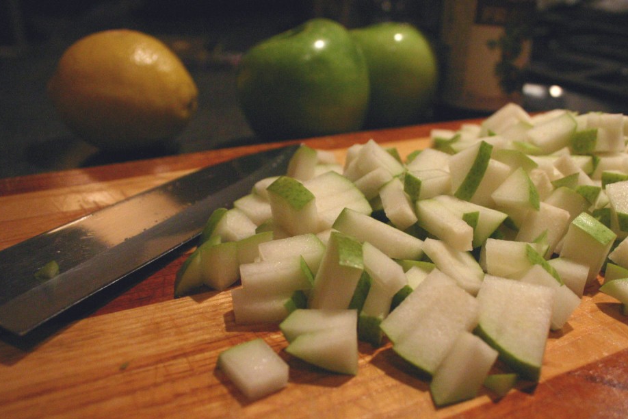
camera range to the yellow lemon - 31.0cm
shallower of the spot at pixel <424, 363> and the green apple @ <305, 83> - the spot at pixel <424, 363>
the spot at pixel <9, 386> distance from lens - 19.1cm
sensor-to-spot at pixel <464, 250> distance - 22.9cm
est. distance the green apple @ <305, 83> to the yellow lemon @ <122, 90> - 9.3cm
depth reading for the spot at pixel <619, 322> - 22.1cm
